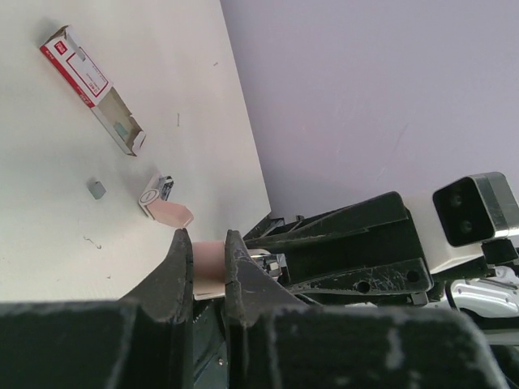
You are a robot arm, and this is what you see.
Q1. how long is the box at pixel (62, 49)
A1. About 138 mm.

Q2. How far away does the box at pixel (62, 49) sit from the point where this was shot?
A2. About 314 mm.

